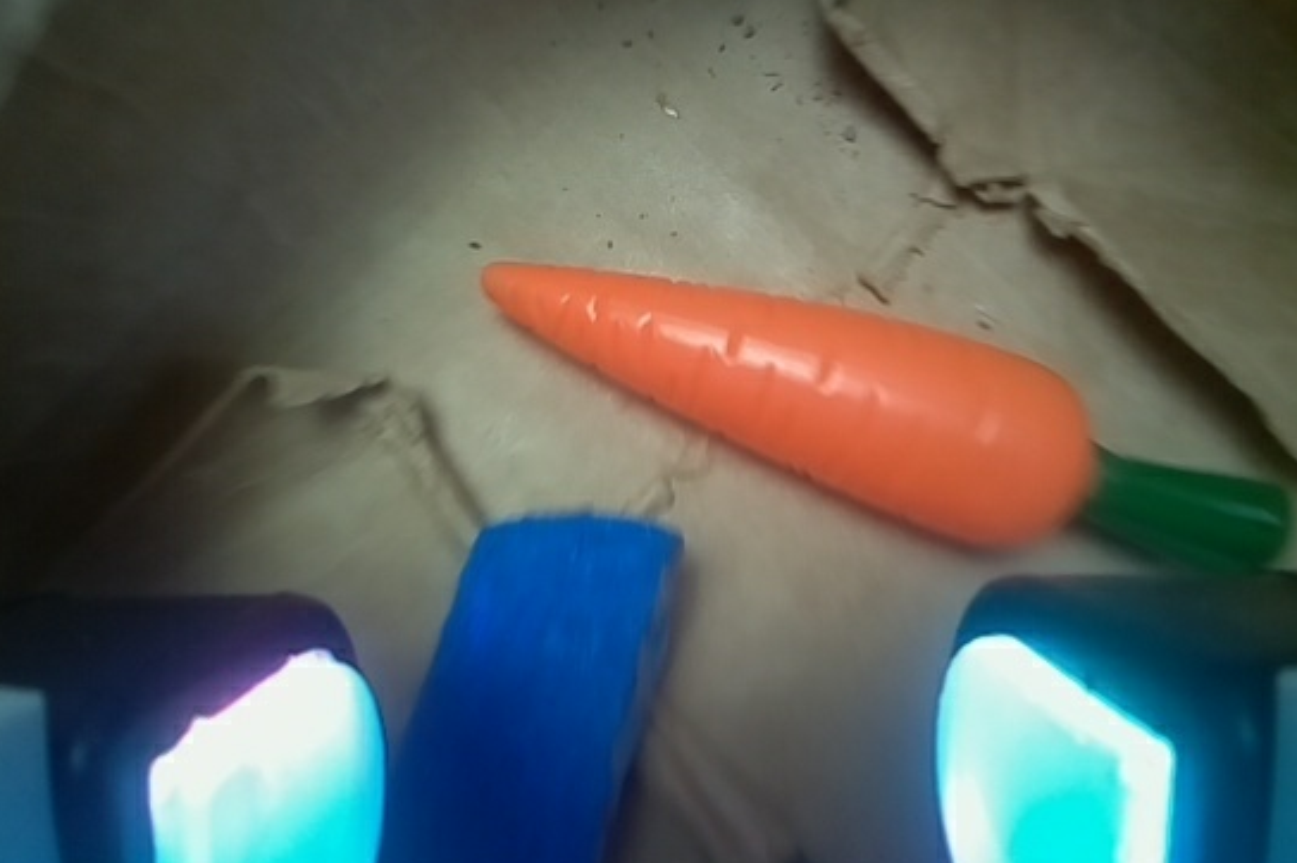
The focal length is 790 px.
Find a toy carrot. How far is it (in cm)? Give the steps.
Pixel: (826, 401)
Opposite edges: (517, 265), (1270, 558)
Size in the image = √((1270 - 517)² + (558 - 265)²) = 808 px
True size ≈ 12.2 cm
Distance from the camera = focal length · true size / size in the image = 790 · 12.2 / 808 = 11.9 cm
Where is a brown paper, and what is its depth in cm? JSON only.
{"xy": [694, 103], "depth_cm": 14.2}
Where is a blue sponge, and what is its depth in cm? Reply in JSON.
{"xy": [532, 706], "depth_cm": 9.5}
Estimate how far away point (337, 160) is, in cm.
13.1
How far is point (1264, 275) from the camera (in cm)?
13.1
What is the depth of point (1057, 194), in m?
0.14
